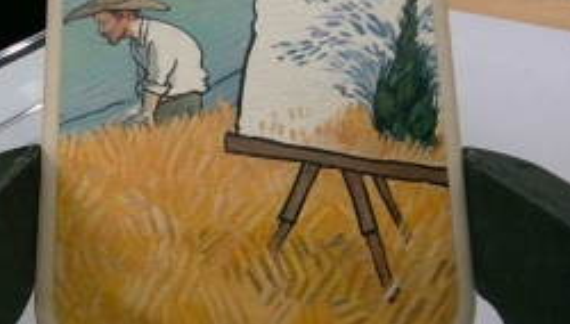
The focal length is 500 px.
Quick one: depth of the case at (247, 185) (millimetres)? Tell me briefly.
Relative to the camera, the case at (247, 185) sits at a depth of 84 mm.
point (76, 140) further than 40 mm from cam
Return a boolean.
True
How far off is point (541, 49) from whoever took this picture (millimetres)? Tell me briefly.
Point (541, 49) has a depth from the camera of 365 mm.
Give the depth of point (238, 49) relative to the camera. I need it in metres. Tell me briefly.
Looking through the camera, point (238, 49) is about 0.086 m away.
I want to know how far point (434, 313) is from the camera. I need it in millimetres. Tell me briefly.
Looking through the camera, point (434, 313) is about 88 mm away.
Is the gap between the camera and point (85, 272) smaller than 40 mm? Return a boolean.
False
